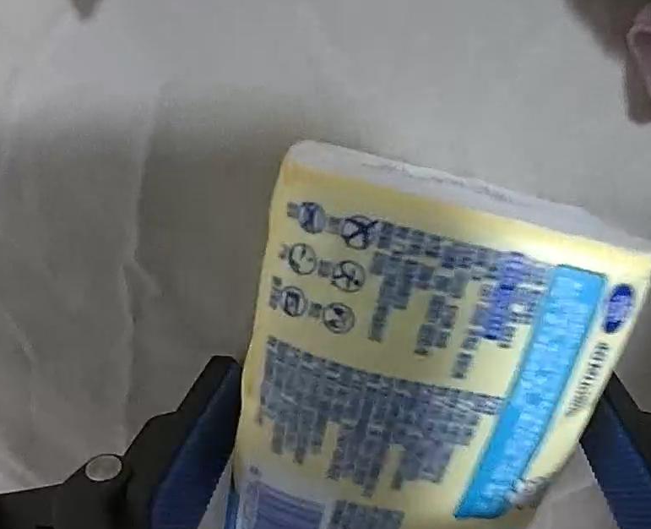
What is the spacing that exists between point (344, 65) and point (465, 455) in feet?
0.236

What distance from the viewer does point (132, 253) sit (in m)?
0.106

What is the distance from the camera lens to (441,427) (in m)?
0.077

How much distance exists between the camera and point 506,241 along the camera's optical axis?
0.224 ft

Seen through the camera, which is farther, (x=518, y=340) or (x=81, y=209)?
(x=81, y=209)

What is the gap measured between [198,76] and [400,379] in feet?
0.220

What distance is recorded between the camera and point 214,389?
3.87 inches

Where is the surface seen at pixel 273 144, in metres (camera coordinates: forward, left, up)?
(0.097, 0.010, 0.023)

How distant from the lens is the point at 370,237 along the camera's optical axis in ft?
0.232

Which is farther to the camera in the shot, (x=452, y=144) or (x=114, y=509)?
(x=452, y=144)

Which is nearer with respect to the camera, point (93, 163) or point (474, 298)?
point (474, 298)

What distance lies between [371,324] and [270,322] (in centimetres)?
1.6

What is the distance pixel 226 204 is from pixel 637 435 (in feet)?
0.288

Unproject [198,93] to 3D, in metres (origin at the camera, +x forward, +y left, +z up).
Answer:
(0.095, 0.026, 0.032)

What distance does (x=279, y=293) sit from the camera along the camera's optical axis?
0.256ft

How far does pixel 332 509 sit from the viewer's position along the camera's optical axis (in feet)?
0.281

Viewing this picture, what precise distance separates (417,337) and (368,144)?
40mm

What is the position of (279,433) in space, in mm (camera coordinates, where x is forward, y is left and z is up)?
(84, 8, -28)

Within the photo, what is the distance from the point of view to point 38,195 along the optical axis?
0.103 metres

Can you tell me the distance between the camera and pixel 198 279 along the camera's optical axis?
0.106m

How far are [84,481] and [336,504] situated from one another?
44 mm
